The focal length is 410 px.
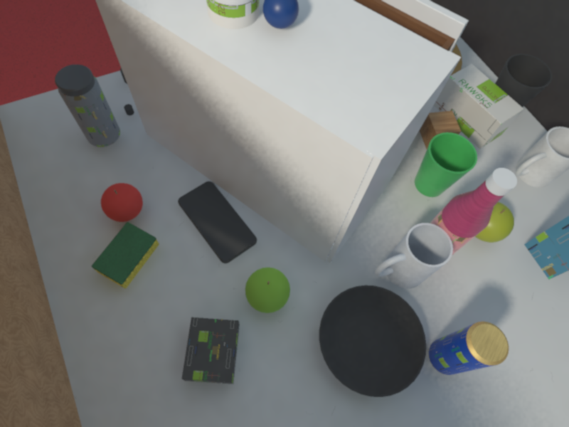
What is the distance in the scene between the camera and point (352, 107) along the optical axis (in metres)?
0.438

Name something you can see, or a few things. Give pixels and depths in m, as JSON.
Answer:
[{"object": "phone", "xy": [217, 221], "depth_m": 0.695}, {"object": "can", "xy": [469, 349], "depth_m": 0.508}, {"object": "bowl", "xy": [372, 341], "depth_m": 0.628}, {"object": "sponge", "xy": [126, 255], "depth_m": 0.638}]

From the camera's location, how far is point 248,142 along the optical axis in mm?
548

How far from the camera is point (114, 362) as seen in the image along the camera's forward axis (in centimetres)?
59.5

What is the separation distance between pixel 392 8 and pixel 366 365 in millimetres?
514

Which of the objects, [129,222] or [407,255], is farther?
[129,222]

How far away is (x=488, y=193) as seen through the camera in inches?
20.31

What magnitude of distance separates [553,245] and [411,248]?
22.3 centimetres

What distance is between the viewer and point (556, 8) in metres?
0.821

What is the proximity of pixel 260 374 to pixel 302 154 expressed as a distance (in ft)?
1.084

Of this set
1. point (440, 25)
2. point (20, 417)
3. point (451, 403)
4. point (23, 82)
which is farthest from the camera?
point (23, 82)

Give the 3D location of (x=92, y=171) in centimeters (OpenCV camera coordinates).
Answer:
(-34.0, -7.5, 73.1)

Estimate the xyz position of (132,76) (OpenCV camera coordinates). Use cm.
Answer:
(-23.0, -20.7, 62.3)

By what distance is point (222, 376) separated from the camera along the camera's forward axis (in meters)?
0.566

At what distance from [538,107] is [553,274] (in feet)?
1.471

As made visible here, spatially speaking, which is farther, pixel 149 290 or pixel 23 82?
pixel 23 82

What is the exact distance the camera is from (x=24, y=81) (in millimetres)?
1943

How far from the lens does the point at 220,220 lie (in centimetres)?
69.6
